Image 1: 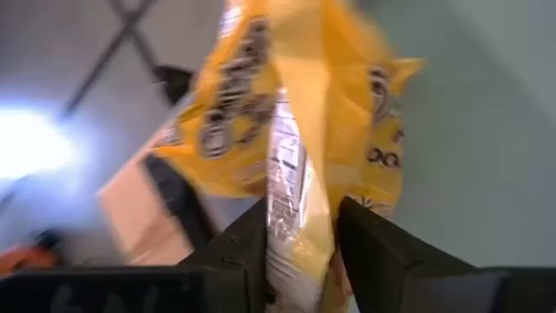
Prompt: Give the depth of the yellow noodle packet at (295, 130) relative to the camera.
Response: 3.5 inches

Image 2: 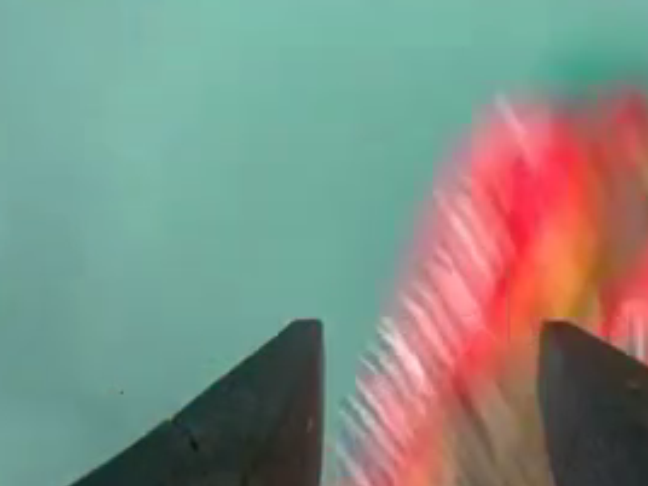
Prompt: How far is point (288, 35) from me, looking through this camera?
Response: 8.5 inches

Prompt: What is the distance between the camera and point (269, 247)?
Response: 9.1 inches

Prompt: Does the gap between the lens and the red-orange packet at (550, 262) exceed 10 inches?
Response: no

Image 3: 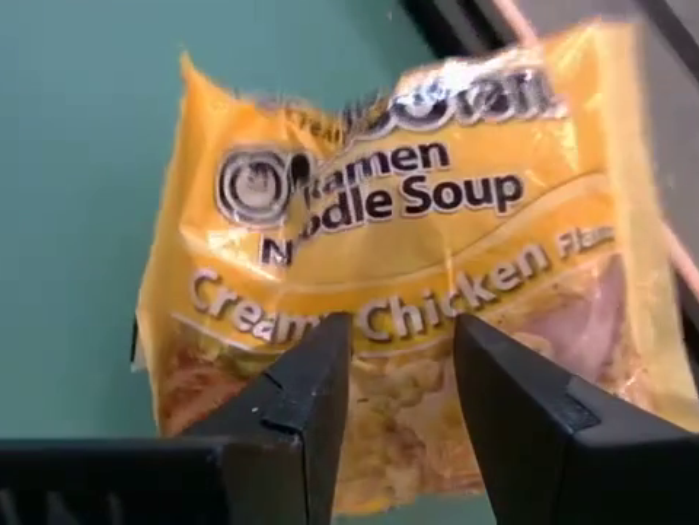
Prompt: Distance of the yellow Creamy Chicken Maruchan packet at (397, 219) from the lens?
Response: 4.1 inches

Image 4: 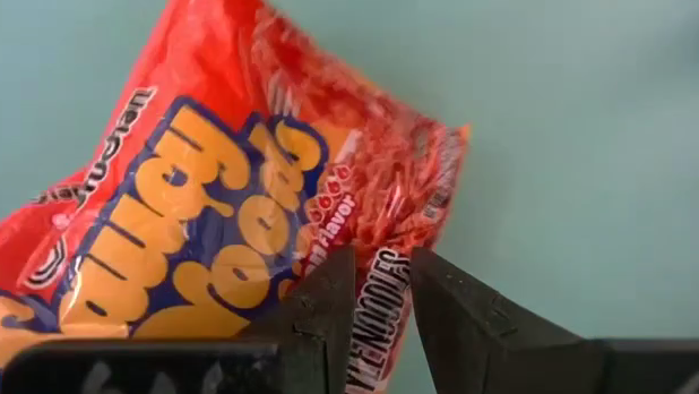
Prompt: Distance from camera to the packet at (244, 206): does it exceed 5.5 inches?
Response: no

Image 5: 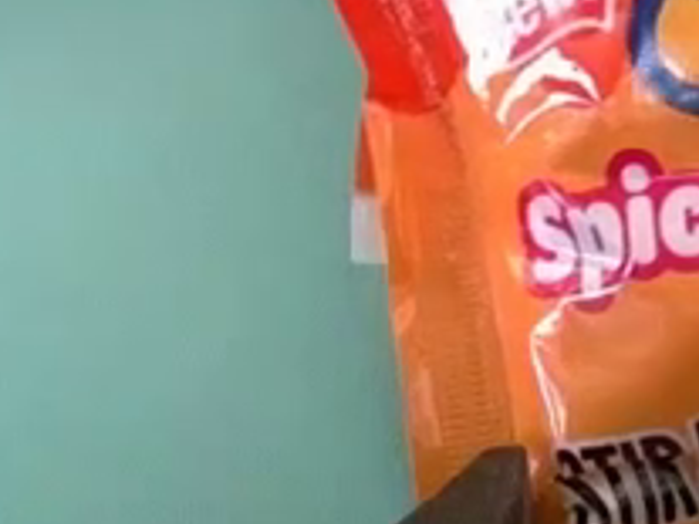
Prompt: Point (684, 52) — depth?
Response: 4.2 inches

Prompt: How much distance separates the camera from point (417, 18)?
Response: 4.9 inches

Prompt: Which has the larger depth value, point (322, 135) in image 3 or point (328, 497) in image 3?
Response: point (322, 135) in image 3

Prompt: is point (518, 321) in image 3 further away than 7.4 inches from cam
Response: no

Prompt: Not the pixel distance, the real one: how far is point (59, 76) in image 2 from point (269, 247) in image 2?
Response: 3.1 inches

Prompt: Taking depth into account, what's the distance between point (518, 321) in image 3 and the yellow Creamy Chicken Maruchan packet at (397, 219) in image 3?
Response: 1.4 inches

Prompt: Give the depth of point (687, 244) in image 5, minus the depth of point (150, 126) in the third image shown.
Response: -1.3 inches

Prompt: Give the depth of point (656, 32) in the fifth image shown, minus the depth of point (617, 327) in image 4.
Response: -1.6 inches

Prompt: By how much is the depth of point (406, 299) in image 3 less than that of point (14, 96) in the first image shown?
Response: 76.5 inches

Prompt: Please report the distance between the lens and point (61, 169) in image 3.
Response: 5.3 inches

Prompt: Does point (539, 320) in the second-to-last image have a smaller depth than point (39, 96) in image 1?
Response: yes

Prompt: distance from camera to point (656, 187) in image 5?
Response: 4.3 inches

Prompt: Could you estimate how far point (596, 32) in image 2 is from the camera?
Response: 7.9 inches

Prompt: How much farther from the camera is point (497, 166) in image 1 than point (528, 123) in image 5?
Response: 2.0 inches

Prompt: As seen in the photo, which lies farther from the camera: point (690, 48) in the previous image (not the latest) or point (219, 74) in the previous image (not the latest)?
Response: point (690, 48) in the previous image (not the latest)

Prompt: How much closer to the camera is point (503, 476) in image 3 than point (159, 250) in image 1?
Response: 8.6 inches

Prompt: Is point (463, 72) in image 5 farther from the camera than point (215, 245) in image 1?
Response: yes

